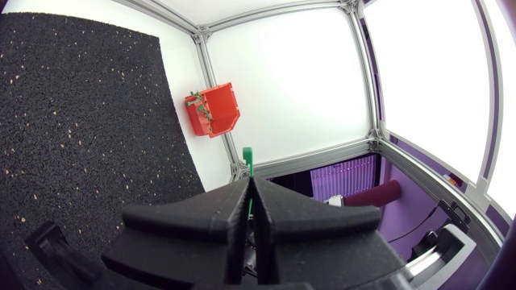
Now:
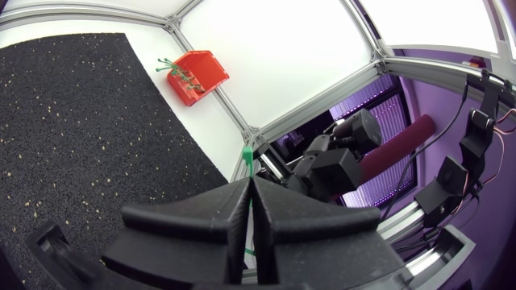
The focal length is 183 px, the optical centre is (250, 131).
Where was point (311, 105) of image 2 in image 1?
[299, 161]
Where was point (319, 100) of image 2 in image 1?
[308, 158]
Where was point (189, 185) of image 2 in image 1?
hidden
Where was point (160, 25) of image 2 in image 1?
[190, 32]
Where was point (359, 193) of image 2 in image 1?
hidden
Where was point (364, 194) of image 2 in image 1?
hidden
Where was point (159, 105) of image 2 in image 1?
[176, 137]
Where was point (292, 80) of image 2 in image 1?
[292, 132]
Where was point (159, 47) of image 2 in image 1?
[184, 60]
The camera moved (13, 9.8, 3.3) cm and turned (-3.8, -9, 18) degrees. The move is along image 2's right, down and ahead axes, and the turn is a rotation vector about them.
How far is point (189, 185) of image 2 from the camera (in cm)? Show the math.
In image 1: hidden, so can't triangulate
Depth ~ 39.3 cm
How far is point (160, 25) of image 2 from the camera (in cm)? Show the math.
In image 1: (190, 32)
Lens distortion: too large to triangulate
Depth ~ 66.2 cm
